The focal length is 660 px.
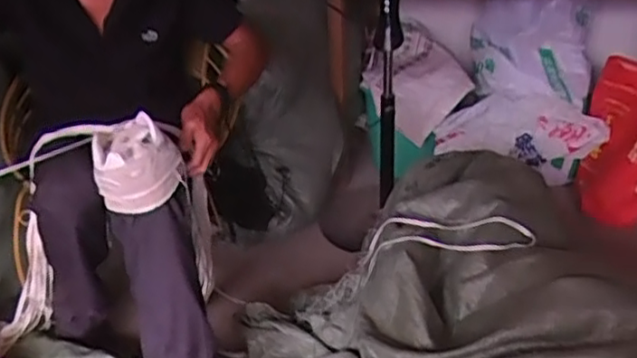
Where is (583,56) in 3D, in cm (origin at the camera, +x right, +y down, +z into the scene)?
(91.8, -42.5, 228.8)

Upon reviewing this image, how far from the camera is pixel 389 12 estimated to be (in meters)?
1.645

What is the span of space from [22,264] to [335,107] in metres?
1.083

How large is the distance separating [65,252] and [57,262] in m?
0.048

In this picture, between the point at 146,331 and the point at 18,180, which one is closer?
the point at 146,331

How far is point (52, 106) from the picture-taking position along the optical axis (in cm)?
143.2

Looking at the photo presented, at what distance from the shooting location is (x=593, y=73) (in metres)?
2.375

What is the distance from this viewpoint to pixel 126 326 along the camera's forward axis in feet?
4.643

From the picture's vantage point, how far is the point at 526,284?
1062mm

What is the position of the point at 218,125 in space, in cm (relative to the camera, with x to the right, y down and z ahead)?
(-20.7, -11.1, 136.4)

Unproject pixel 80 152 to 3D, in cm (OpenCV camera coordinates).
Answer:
(-40.7, -4.6, 112.7)

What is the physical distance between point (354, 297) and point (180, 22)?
2.197 feet

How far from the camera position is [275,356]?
52.83 inches

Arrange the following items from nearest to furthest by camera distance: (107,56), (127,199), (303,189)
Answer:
(127,199)
(107,56)
(303,189)

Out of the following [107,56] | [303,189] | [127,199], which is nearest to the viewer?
[127,199]

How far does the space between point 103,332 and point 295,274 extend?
2.025ft

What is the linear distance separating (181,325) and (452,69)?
1.448 metres

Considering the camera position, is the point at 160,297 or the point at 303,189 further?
the point at 303,189

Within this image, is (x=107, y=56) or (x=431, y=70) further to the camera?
(x=431, y=70)

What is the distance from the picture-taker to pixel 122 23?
4.243 feet

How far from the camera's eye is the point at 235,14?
1.445 m

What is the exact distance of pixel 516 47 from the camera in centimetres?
228.5

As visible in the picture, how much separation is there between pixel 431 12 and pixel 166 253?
1831mm
